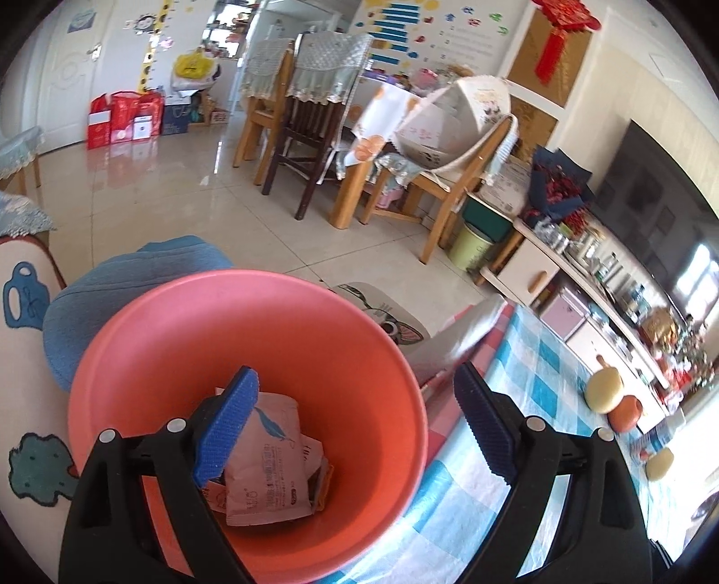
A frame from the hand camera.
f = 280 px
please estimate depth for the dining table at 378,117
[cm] 100.4 centimetres from the camera.
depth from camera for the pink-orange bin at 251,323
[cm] 21.9 centimetres, roughly.
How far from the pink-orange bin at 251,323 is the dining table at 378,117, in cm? It's about 111.9 centimetres.
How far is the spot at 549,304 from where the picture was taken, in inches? Roughly 46.4 inches from the viewpoint.
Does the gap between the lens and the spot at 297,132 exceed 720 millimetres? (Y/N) Y.
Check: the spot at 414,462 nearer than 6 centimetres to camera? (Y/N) N.
